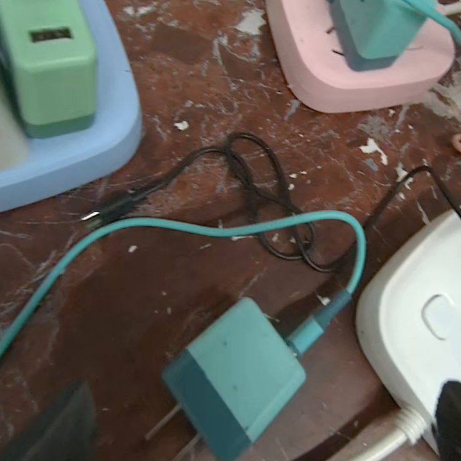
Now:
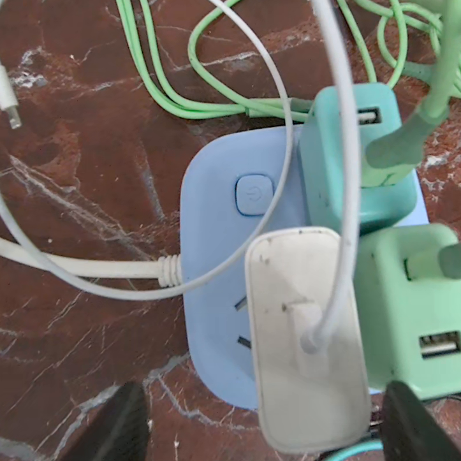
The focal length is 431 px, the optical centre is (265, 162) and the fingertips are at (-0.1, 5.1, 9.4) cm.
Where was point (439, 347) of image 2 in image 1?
[49, 39]
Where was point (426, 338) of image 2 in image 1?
[36, 32]
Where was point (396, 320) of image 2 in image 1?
[6, 21]
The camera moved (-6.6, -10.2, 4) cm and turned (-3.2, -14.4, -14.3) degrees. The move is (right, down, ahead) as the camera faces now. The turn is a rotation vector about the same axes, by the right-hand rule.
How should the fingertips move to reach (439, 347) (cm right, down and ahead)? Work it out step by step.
In image 1: (49, 39)
Lens distortion: small
Corrected for the turn = (49, 39) rotated by (3.2, 14.4, 14.3) degrees = (204, -11)
Parallax in y = -11 − 347 = -358 px
Pixels from centre = -11 − 162 = -173 px
Depth = (focal length × move down − pixels from centre × move ahead) ÷ parallax = (431 × (-10.2) − (-173) × 4) ÷ (-358) = (-4396.2 − (-692)) ÷ (-358) = -3704.2 ÷ (-358) = 10.3 cm
Right of the camera ≈ 4.2 cm
Down from the camera ≈ 4.2 cm
From the fingertips = (right, down, depth) − fingertips = (4.2, 4.2, 10.3) − (-0.1, 5.1, 9.4) = (4.3, -0.9, 0.9) cm
Between the fingers? maybe
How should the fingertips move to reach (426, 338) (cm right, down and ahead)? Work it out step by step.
In image 1: (36, 32)
Lens distortion: small
Corrected for the turn = (36, 32) rotated by (3.2, 14.4, 14.3) degrees = (195, -19)
Parallax in y = -19 − 338 = -357 px
Pixels from centre = -19 − 162 = -181 px
Depth = (focal length × move down − pixels from centre × move ahead) ÷ parallax = (431 × (-10.2) − (-181) × 4) ÷ (-357) = (-4396.2 − (-724)) ÷ (-357) = -3672.2 ÷ (-357) = 10.3 cm
Right of the camera ≈ 3.9 cm
Down from the camera ≈ 3.9 cm
From the fingertips = (right, down, depth) − fingertips = (3.9, 3.9, 10.3) − (-0.1, 5.1, 9.4) = (4.0, -1.2, 0.9) cm
Between the fingers? maybe
